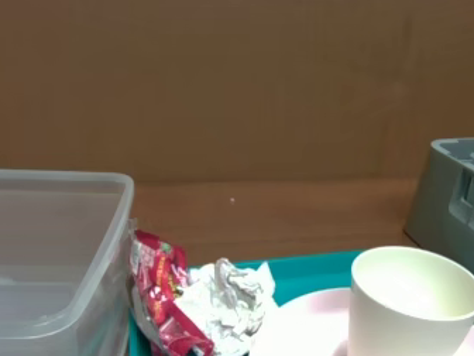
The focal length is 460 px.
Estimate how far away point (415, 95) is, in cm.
61.5
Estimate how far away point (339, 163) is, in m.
0.64
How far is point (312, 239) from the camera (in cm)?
49.8
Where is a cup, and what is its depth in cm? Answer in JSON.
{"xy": [416, 295], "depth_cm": 30.3}
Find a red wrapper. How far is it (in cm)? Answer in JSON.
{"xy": [167, 325], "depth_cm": 31.0}
